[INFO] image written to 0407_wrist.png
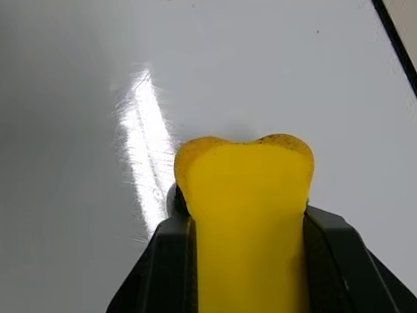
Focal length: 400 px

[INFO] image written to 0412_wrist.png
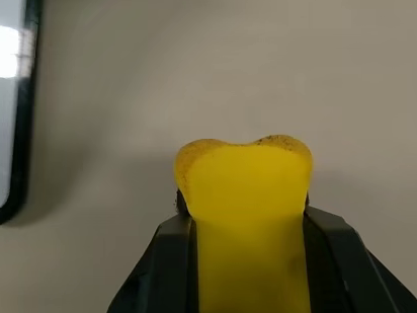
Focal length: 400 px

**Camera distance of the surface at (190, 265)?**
7.4 centimeters.

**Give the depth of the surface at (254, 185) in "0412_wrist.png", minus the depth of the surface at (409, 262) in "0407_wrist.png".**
-2.2 centimeters.

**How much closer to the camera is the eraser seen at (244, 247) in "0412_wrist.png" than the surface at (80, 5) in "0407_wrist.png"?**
3.9 centimeters.

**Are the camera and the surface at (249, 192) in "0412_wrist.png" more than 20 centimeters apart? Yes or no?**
No.

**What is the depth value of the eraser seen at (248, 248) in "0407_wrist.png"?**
8.8 centimeters.

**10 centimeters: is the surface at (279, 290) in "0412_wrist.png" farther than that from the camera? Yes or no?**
No.

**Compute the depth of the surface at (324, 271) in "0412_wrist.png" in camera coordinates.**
7.4 centimeters.

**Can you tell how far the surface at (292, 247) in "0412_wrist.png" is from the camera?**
8.6 centimeters.

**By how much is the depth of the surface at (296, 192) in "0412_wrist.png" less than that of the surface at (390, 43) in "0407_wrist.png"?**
5.1 centimeters.

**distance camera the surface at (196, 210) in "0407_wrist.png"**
9.1 centimeters.

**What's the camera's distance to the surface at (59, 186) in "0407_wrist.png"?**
10.4 centimeters.

